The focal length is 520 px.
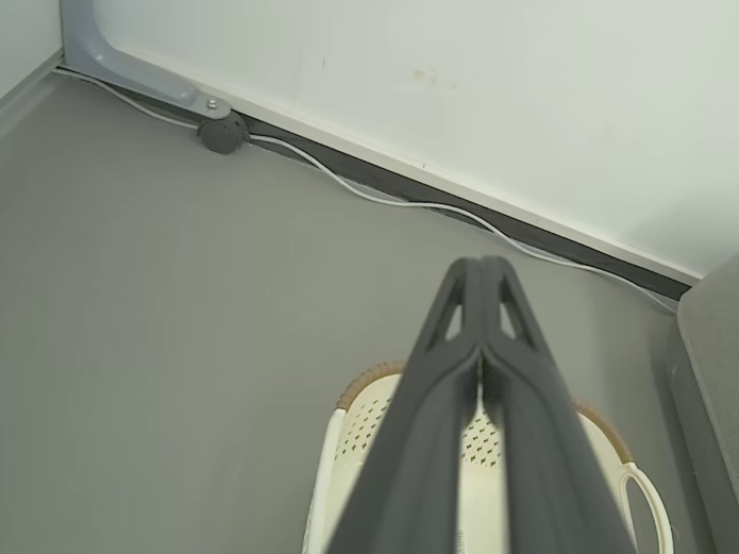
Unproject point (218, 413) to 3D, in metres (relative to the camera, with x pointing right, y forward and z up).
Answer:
(-0.129, 0.490, -0.118)

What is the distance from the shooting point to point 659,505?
378 mm

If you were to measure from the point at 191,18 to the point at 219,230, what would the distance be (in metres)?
0.232

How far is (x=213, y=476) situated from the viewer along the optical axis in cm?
46.1

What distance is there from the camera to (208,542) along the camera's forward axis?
1.422 feet

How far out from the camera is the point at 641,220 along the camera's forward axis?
2.296 ft

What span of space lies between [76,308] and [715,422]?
0.641m

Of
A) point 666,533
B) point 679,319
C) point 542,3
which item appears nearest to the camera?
point 666,533

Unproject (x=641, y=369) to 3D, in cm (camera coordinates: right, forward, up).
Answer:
(37.1, 67.3, -12.9)

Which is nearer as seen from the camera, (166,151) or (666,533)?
(666,533)

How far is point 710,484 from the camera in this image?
1.704ft

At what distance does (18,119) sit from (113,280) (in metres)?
0.228

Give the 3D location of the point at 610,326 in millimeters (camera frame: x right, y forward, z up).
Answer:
(344, 709, -73)

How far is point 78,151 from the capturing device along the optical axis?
0.606 meters

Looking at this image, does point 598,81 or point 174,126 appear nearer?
point 598,81

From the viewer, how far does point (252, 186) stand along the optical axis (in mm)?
651

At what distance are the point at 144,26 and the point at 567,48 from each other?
1.537ft

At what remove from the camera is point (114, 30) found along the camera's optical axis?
0.612 meters

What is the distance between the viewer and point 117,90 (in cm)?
66.7

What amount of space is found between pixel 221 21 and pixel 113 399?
1.305ft

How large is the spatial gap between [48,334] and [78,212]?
137mm

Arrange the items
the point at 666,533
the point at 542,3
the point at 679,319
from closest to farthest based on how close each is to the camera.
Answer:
the point at 666,533
the point at 542,3
the point at 679,319

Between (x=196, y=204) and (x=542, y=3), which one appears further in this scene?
(x=196, y=204)
